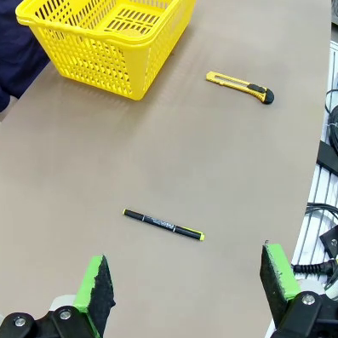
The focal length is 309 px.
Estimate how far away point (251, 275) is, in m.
0.452
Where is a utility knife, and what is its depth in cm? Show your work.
Location: (238, 86)
Edge pixels: (208, 72), (273, 99)
Size in the image = √((273 - 208)² + (99 - 72)²) = 70 px
Actual size ≈ 14.5 cm
Distance = focal length · actual size / size in the image = 309 · 14.5 / 70 = 64.0 cm
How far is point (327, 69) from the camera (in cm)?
65.0
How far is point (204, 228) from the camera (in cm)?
48.4
